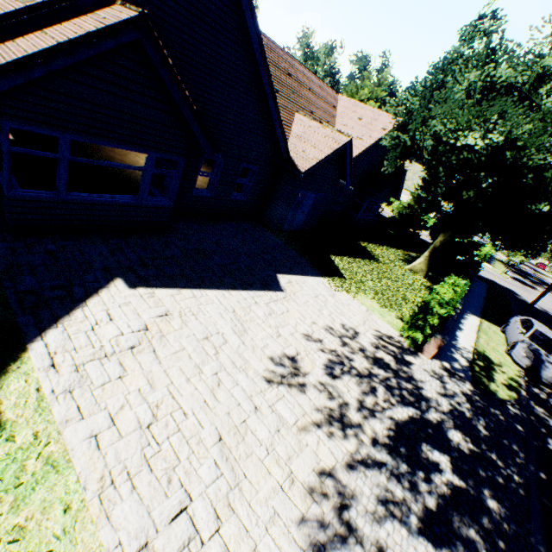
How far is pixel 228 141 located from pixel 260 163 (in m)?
2.12

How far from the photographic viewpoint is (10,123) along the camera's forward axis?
5.58m

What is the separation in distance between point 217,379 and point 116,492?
235 cm

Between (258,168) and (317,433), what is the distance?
1086cm

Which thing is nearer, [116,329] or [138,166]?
[116,329]

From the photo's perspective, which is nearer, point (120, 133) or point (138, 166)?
point (120, 133)

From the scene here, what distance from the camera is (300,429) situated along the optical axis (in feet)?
18.1

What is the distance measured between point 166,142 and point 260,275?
5026mm

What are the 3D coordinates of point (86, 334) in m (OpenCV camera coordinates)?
(-3.65, 1.12, 5.33)

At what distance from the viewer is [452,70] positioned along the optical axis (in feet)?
44.5

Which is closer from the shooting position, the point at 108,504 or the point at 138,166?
the point at 108,504

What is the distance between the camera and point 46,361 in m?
4.62

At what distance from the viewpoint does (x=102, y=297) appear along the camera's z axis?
20.4 ft

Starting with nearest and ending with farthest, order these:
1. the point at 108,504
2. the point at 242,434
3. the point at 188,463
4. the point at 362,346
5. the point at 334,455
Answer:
the point at 108,504 < the point at 188,463 < the point at 242,434 < the point at 334,455 < the point at 362,346

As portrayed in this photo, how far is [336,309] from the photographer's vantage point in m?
10.2

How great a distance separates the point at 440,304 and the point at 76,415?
1095 cm

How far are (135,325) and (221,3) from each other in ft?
29.8

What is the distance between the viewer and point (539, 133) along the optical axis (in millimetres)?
11703

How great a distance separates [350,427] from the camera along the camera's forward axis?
6.07 metres

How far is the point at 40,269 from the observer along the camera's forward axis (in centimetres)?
615

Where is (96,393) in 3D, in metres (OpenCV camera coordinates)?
(-2.95, 1.93, 4.54)

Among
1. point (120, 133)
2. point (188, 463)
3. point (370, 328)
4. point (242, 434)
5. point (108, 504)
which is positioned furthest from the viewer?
point (370, 328)

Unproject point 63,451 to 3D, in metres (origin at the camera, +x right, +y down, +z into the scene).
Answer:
(-2.91, 2.40, 3.78)
